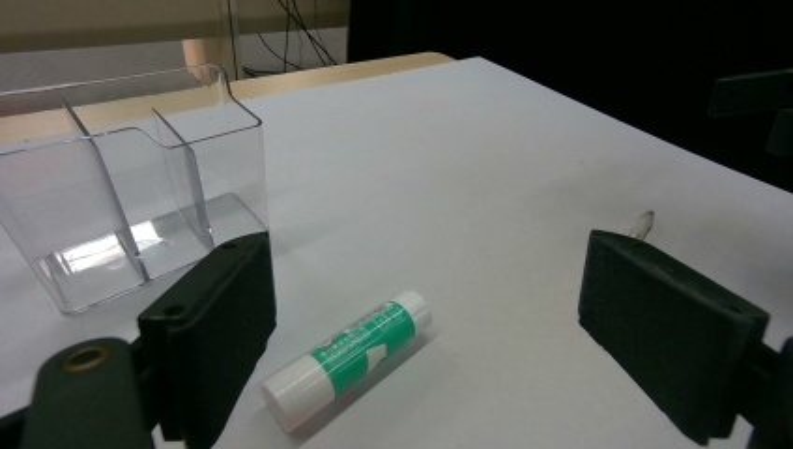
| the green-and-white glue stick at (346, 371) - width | 1.0 inches |
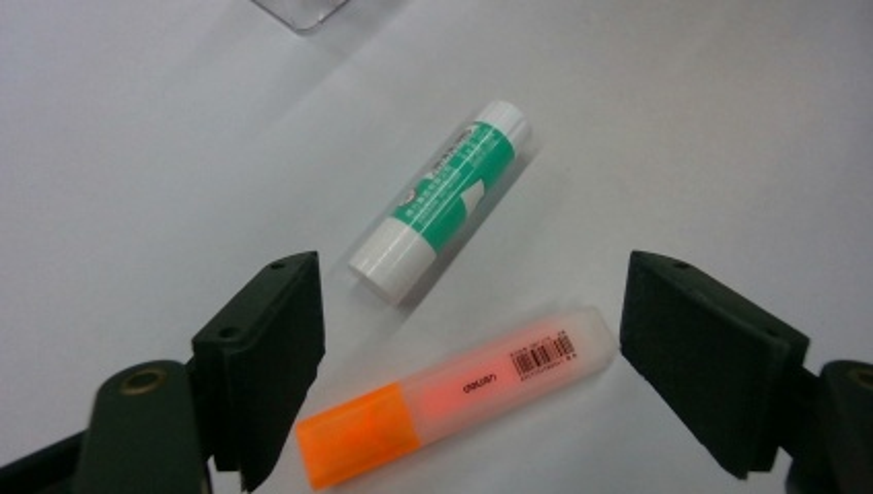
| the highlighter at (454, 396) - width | 0.9 inches |
